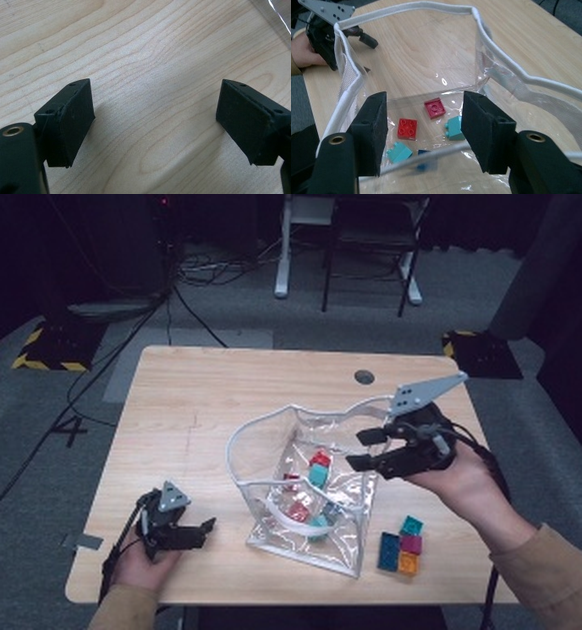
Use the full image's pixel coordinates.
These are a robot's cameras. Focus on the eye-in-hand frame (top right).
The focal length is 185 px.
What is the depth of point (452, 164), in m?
0.30
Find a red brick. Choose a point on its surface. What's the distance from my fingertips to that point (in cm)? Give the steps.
Where the fingertips would meet: pixel (424, 103), depth ≈ 11.2 cm
Red brick: pixel (407, 128), depth ≈ 31.7 cm
Ahead = object depth - fingertip depth = 31.7 - 11.2 = 20.5 cm
Right of the fingertips ≈ -1.3 cm
Down from the fingertips ≈ 5.5 cm
Straight-line distance = √(ahead² + right² + down²) = √(20.5² + (-1.3)² + 5.5²) = 21.3 cm
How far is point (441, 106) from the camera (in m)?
0.34
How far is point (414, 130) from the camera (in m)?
0.31
